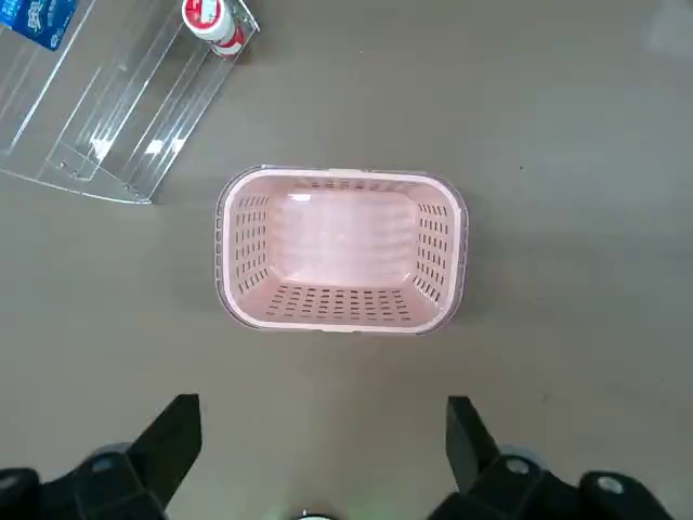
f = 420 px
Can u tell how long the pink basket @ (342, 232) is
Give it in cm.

30.2

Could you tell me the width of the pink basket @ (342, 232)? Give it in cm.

19.9

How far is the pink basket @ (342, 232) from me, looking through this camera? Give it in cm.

66.9

